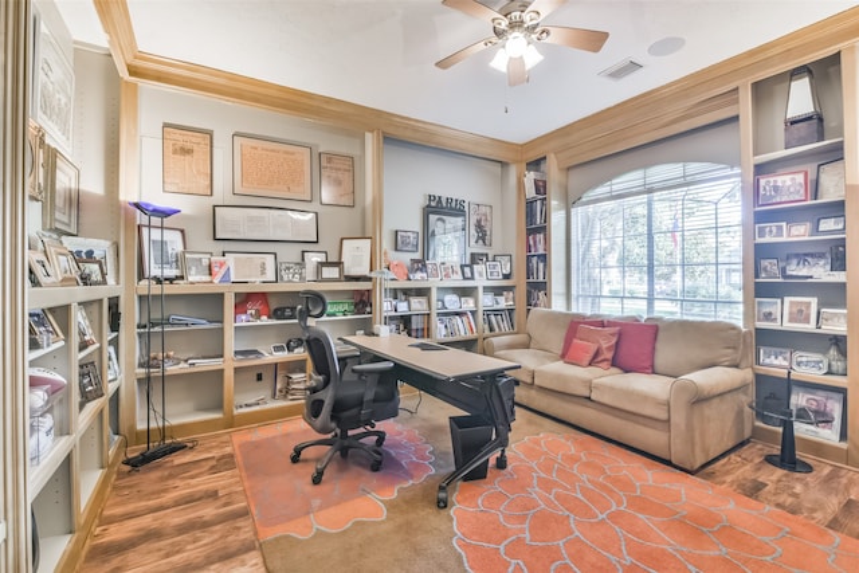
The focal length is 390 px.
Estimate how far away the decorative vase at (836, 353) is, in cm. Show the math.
Opposite edges: (833, 336), (839, 375)
True size: about 26.9 cm
Size in the image = sqrt((839 - 833)^2 + (375 - 336)^2) = 39 px
Distance = focal length * true size / size in the image = 390 * 26.9 / 39 = 269.0 cm
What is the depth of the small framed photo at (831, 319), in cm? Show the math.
Opposite edges: (819, 319), (847, 319)
True size: about 19.1 cm
Size in the image = 847 - 819 = 28 px
Distance = focal length * true size / size in the image = 390 * 19.1 / 28 = 266.0 cm
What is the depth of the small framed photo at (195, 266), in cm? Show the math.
Opposite edges: (196, 251), (196, 282)
True size: about 24.8 cm
Size in the image = 282 - 251 = 31 px
Distance = focal length * true size / size in the image = 390 * 24.8 / 31 = 312.0 cm
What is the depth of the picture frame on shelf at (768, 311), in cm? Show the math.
Opposite edges: (768, 297), (768, 325)
True size: about 20.7 cm
Size in the image = 325 - 297 = 28 px
Distance = focal length * true size / size in the image = 390 * 20.7 / 28 = 288.3 cm
